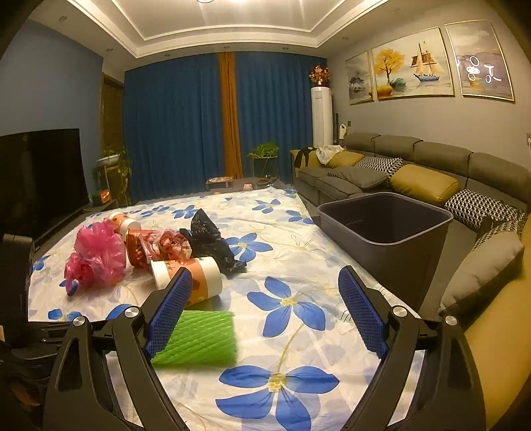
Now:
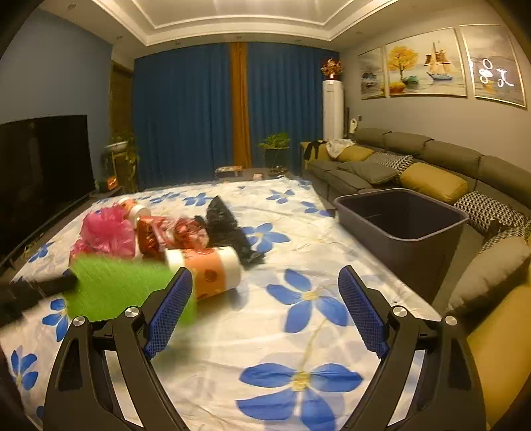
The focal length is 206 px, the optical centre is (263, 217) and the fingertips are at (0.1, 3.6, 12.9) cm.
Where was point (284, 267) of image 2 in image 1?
[265, 275]
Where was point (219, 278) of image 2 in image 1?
[201, 286]
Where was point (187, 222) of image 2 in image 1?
[172, 235]
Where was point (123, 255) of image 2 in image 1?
[114, 267]
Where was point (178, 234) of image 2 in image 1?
[162, 247]
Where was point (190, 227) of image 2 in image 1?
[175, 240]
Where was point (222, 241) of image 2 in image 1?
[206, 252]
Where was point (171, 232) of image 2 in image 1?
[157, 244]
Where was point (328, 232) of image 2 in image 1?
[310, 240]
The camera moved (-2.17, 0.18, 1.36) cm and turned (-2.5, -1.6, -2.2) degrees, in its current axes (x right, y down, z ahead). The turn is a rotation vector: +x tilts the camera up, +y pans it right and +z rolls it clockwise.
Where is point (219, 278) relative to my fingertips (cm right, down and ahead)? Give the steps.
Match in image 1: (201, 286)
Lens distortion: too large to triangulate
Depth by eye ≈ 21.2 cm
Right of the camera ≈ -4.8 cm
Down from the camera ≈ 6.6 cm
Offset = (right, down, depth) - fingertips = (-4.8, 6.6, 21.2) - (0.1, 3.6, 12.9) = (-4.9, 3.0, 8.3) cm
Is that point where the fingertips would close? no
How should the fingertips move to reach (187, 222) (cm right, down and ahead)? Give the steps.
Match in image 1: (172, 235)
Lens distortion: small
Without the rotation = (172, 235) rotated by (2.5, 1.6, 2.2) degrees = (179, 222)
Disparity in x = 179 - 187 = -8 px, too small to triangulate
Depth by eye ≈ 26.3 cm
Right of the camera ≈ -10.3 cm
Down from the camera ≈ 0.8 cm
Offset = (right, down, depth) - fingertips = (-10.3, 0.8, 26.3) - (0.1, 3.6, 12.9) = (-10.4, -2.8, 13.4) cm
Is that point where the fingertips would close? no
